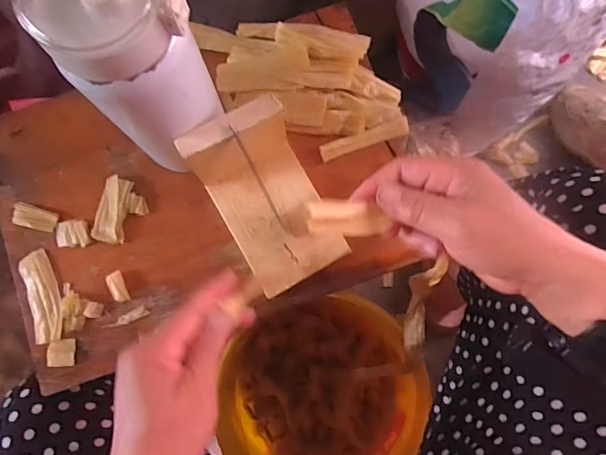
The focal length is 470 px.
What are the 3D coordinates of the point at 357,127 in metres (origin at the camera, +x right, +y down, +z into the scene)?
(0.046, -0.084, 0.392)

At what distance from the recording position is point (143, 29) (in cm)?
22.3

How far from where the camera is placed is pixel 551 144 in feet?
2.75

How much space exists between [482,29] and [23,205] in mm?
506

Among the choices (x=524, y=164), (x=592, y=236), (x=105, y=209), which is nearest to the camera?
(x=592, y=236)

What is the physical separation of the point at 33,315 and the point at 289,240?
0.21 metres

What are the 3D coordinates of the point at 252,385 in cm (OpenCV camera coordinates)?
(-7.1, 22.0, 64.8)

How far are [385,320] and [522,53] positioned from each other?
14.82 inches

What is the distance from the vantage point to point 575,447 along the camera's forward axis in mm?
341

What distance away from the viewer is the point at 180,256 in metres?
0.38

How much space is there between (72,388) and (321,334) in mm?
369

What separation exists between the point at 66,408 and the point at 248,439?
31.8cm

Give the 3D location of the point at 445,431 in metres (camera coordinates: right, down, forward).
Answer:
(0.134, 0.191, 0.436)

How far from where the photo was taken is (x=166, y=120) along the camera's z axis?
0.30 m

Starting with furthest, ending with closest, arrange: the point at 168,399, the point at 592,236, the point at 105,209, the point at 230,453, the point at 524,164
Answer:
the point at 524,164, the point at 230,453, the point at 105,209, the point at 592,236, the point at 168,399

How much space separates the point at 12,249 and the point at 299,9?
72.0 cm

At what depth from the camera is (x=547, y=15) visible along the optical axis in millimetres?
482

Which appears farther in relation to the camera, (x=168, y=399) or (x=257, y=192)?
(x=257, y=192)

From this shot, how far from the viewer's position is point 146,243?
0.39m

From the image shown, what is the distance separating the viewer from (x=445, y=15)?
0.54m

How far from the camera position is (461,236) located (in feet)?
0.86

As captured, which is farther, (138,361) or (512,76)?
(512,76)

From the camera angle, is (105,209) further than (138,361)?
Yes
